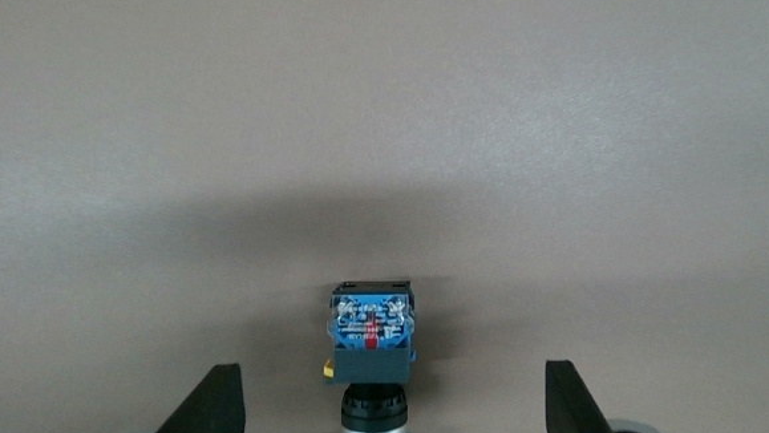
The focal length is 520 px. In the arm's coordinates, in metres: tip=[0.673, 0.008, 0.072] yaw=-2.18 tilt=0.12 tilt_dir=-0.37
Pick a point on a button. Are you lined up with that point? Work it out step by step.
Button: pixel (373, 357)
Going straight down, the gripper lands at: (405, 326)
Offset right in the image ≈ -0.014 m
Offset up in the image ≈ -0.012 m
Image right, in the arm's axes = (cos(yaw), sin(yaw)) = (cos(-2.18), sin(-2.18)) = (-0.572, -0.820)
Image up, in the arm's axes = (-sin(yaw), cos(yaw)) = (0.820, -0.572)
Move = offset right × image right + offset up × image up = -0.014 × (-0.572, -0.820) + (-0.012) × (0.820, -0.572) = (-0.002, 0.018) m
New position = tip + move = (0.673, 0.008) + (-0.002, 0.018) = (0.671, 0.026) m
Length of the move = √((-0.002)² + 0.018²) = 0.018 m
Lined up (within 0.02 m)? 0.018 < 0.02, so yes
